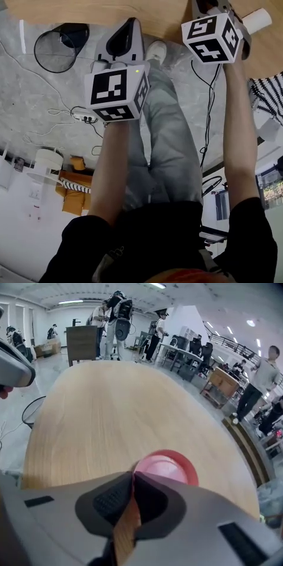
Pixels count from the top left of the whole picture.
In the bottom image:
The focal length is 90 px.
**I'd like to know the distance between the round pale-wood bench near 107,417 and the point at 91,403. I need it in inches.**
2.2

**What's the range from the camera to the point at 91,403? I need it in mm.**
175

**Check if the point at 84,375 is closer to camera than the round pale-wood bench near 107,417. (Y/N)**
N

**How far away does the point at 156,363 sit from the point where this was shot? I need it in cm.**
297.3

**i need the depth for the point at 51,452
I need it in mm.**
91

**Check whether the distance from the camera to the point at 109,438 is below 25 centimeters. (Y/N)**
Y

